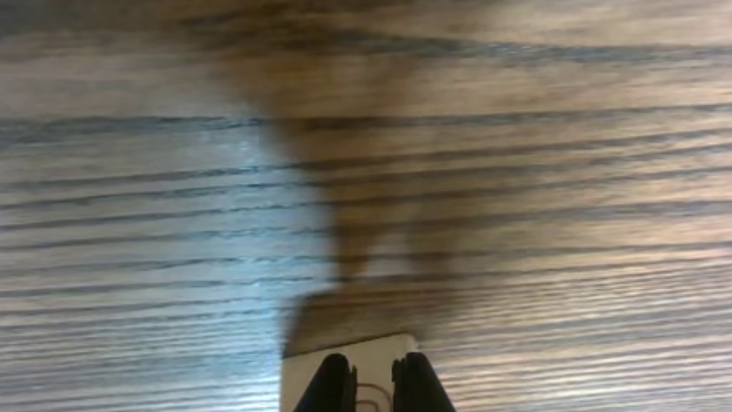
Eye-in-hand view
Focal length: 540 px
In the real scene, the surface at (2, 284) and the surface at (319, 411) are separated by 64 millimetres, point to point.
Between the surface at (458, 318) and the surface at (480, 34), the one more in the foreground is the surface at (480, 34).
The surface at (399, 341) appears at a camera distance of 115 millimetres.
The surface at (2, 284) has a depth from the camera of 96 millimetres.
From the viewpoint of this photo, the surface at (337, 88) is 74 millimetres away.
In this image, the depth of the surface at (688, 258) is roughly 106 millimetres.
